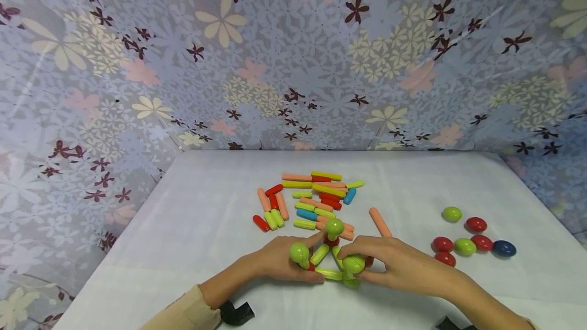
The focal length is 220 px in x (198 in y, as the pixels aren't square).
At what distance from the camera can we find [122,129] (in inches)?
21.03

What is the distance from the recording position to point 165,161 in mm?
734

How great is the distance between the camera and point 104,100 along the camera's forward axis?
48.3cm

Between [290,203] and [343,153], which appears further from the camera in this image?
[343,153]

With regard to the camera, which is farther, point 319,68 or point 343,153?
point 343,153

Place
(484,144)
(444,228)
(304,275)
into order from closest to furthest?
(304,275), (444,228), (484,144)

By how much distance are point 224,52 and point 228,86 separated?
0.092 metres

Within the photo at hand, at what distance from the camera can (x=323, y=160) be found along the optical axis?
69.7cm

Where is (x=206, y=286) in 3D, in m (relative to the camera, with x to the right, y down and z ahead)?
(-0.137, 0.229, 0.375)

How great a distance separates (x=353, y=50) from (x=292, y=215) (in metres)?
0.409

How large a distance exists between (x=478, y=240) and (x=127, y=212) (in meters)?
0.820

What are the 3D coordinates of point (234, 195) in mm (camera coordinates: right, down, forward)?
(-143, 94, 607)

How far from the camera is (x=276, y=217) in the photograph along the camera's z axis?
0.537m

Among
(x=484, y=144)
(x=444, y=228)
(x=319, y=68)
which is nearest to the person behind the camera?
(x=319, y=68)

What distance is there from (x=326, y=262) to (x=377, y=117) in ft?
1.280

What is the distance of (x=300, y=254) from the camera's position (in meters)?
0.366

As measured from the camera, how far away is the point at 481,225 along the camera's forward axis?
0.467m

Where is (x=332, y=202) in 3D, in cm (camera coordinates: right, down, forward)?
(11.4, 10.6, 56.1)

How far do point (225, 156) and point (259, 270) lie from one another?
466 millimetres

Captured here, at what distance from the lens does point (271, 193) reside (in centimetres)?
59.6

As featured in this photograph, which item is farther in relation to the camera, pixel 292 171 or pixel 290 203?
pixel 292 171

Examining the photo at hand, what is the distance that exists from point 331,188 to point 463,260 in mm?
303

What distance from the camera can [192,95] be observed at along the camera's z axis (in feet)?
1.889
